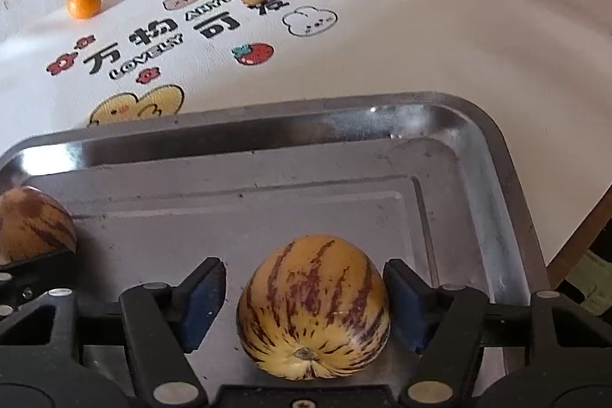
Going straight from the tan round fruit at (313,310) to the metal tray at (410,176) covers 112 mm.
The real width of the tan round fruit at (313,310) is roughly 44 mm.
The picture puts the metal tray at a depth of 208 mm.
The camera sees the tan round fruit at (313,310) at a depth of 114 mm.
